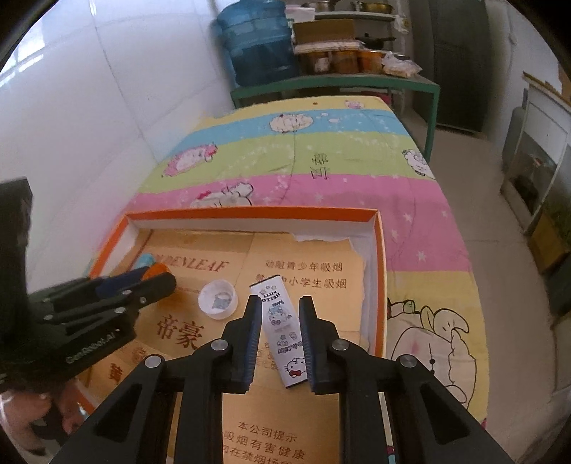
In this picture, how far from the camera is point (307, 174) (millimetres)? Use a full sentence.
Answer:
Seen from the camera, point (307, 174) lies at a depth of 266 millimetres.
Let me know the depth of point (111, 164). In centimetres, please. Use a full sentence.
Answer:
The camera is separated from point (111, 164) by 30.6 centimetres.
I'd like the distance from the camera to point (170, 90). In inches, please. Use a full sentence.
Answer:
The depth of point (170, 90) is 17.1 inches.
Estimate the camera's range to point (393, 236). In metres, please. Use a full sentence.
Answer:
The distance from the camera to point (393, 236) is 0.185 metres.
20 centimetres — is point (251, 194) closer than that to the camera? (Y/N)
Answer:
N
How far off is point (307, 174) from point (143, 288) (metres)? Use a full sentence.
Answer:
The vector from point (143, 288) to point (307, 174) has a length of 0.216 metres.
